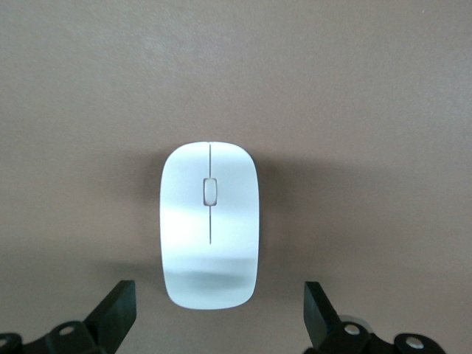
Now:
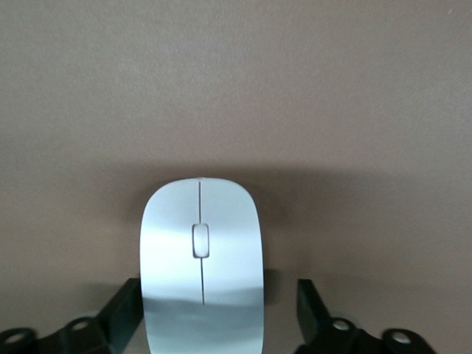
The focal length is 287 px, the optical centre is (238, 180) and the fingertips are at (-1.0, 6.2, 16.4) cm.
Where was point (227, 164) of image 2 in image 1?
[233, 132]
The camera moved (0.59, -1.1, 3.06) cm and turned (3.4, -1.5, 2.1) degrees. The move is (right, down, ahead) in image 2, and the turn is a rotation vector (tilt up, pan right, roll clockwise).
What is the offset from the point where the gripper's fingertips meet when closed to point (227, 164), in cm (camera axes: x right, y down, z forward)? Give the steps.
Same point in image 1: (233, 132)
Lens distortion: small
With the camera's turn undone = (233, 132) rotated by (-3.4, 1.5, -2.1) degrees = (239, 149)
Parallax in y = 149 - 164 = -15 px
Pixels from centre = 149 - 180 = -31 px
Depth = (focal length * move down - pixels from centre * move ahead) / parallax = (287 * (-1.1) - (-31) * 3.06) / (-15) = (-315.7 - (-94.86)) / (-15) = -220.84 / (-15) = 14.7 cm
Right of the camera = (x - centre x) * depth / focal length = (227 - 238) * 14.7 / 287 = -0.6 cm
Down from the camera = (y - centre y) * depth / focal length = (164 - 180) * 14.7 / 287 = -0.8 cm
From the fingertips = (right, down, depth) - fingertips = (-0.6, -0.8, 14.7) - (-1.0, 6.2, 16.4) = (0.4, -7.0, -1.7) cm
Between the fingers? no
